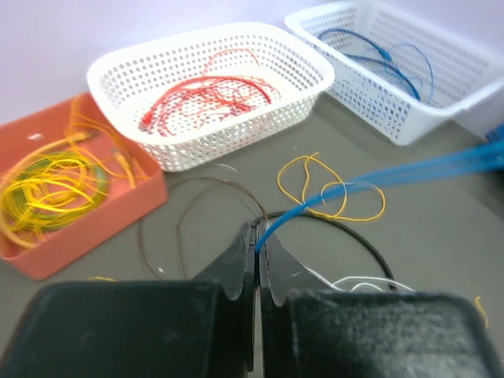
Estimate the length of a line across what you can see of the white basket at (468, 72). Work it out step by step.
Real span ≈ 33.0 cm
Opposite edges: (286, 23), (466, 109)
Span in the image = sqrt((466 - 286)^2 + (109 - 23)^2) = 199 px
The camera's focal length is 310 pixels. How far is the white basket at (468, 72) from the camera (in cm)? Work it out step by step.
Distance from the camera = focal length * real span / span in the image = 310 * 33.0 / 199 = 51.4 cm
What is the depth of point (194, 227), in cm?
39.6
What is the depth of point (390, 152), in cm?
51.4
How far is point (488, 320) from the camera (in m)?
0.348
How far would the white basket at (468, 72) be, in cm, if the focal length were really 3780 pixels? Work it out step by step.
Distance from the camera = focal length * real span / span in the image = 3780 * 33.0 / 199 = 626.8 cm
